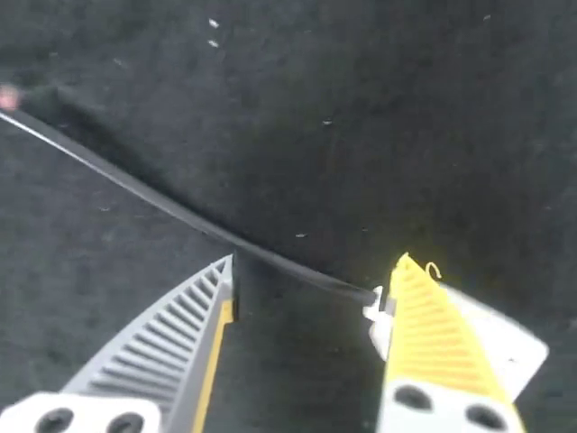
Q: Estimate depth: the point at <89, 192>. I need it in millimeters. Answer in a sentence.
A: The z-distance from the camera to the point at <89, 192> is 130 mm.
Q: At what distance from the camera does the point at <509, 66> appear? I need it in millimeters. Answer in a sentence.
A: Seen from the camera, the point at <509, 66> lies at a depth of 135 mm.
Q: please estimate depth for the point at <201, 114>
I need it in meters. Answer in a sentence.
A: The distance between the lens and the point at <201, 114> is 0.129 m.
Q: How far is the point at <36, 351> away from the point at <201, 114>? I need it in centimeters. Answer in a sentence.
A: The segment joining the point at <36, 351> and the point at <201, 114> has a length of 9.7 cm.
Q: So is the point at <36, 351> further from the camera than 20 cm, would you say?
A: No.
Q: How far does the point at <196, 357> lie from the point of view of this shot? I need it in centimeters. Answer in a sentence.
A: In camera coordinates, the point at <196, 357> has a depth of 8.9 cm.
